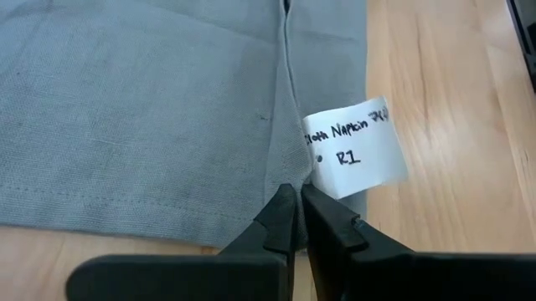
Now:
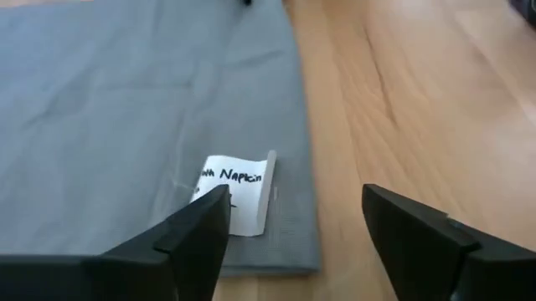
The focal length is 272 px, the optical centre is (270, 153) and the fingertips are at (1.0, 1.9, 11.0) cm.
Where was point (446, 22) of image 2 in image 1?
[480, 54]
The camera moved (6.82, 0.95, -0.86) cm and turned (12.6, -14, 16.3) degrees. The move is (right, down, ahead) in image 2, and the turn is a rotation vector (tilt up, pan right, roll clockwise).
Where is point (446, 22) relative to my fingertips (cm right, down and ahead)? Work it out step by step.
Match in image 1: (480, 54)
Lens distortion: small
With the camera's turn undone = (480, 54) rotated by (-12.6, 14, -16.3) degrees = (547, 31)
Disparity in x = 547 - 446 = 101 px
Pixels from centre = 547 - 270 = 277 px
Depth = (focal length × move right - pixels from centre × move ahead) / disparity = (272 × 6.82 - 277 × (-0.86)) / 101 = (1855.04 - (-238.22)) / 101 = 2093.26 / 101 = 20.7 cm
Right of the camera ≈ 13.6 cm
Down from the camera ≈ -10.1 cm
From the fingertips = (right, down, depth) - fingertips = (13.6, -10.1, 20.7) - (1.0, 1.9, 11.0) = (12.6, -12.0, 9.7) cm
Between the fingers? no
